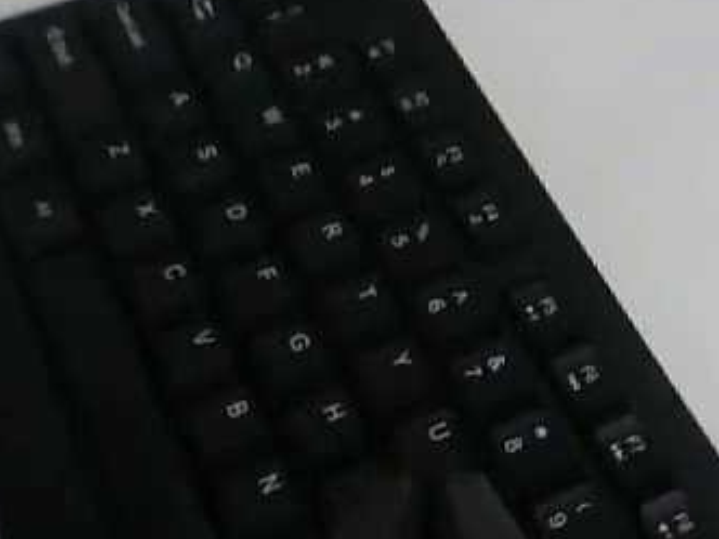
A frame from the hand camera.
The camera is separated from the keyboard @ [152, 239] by twenty-five centimetres.
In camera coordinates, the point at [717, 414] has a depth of twenty-six centimetres.
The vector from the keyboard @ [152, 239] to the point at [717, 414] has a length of fourteen centimetres.
